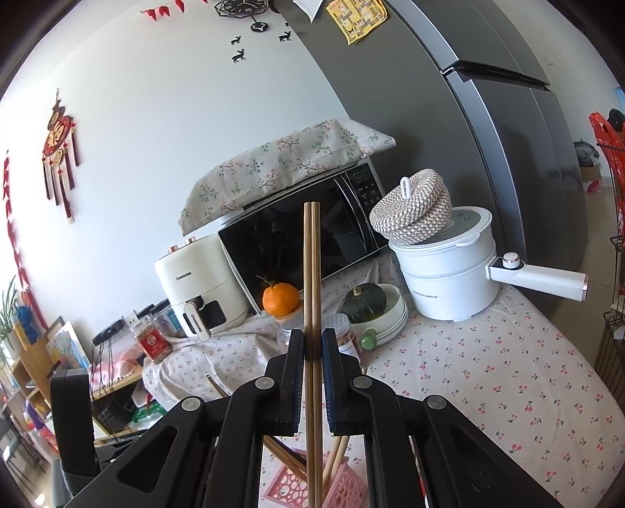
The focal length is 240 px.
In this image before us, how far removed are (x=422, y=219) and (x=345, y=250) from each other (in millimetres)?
294

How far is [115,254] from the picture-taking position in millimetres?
785

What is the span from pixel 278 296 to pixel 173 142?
812 mm

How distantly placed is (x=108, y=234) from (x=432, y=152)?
1265mm

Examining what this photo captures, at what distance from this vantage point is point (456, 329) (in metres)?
0.412

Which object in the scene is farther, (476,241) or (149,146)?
(149,146)

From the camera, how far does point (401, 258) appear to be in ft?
1.520

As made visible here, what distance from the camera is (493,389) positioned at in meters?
0.255

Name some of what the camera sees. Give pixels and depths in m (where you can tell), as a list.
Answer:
- grey fridge [488,117]: 0.326 m
- holder [289,485]

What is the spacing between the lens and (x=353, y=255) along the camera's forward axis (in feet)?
2.176

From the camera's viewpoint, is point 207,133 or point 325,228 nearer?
point 325,228

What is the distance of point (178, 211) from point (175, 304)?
0.406 meters

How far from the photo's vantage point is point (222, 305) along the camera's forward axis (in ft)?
2.210

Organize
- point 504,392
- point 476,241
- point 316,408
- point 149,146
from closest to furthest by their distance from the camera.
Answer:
point 316,408
point 504,392
point 476,241
point 149,146

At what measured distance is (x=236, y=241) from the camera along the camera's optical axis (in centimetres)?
58.0

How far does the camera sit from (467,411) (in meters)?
0.252

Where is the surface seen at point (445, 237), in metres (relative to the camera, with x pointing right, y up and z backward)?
(0.239, 0.068, -0.389)

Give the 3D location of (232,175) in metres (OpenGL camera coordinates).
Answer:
(-0.199, 0.242, -0.528)
